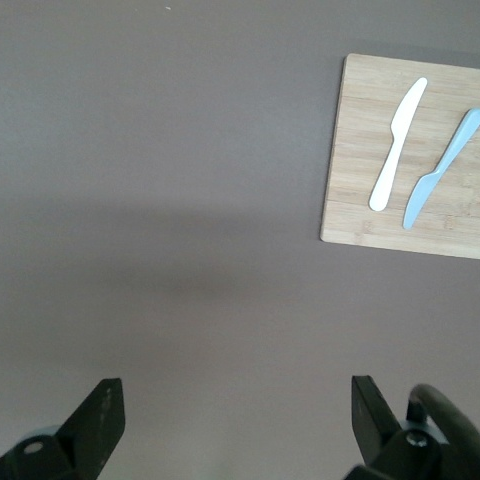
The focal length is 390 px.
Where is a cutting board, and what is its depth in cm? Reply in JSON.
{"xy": [465, 220], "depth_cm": 51.4}
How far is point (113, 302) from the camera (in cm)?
54.1
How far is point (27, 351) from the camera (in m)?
0.552
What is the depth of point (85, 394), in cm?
56.4
